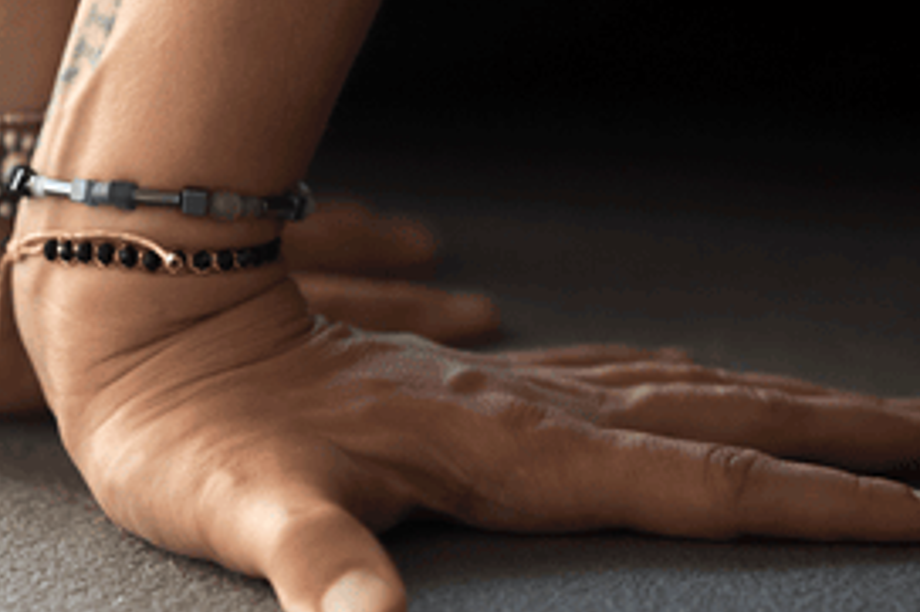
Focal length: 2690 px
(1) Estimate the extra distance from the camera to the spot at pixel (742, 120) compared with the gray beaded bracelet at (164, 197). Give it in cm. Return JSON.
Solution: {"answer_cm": 26.7}
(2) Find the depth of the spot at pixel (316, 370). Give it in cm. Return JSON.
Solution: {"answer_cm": 50.4}
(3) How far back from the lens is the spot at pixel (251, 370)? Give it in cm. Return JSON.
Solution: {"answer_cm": 50.0}
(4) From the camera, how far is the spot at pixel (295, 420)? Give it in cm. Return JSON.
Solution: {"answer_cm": 49.0}
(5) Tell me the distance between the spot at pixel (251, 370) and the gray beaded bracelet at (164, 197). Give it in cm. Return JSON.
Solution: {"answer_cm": 3.6}
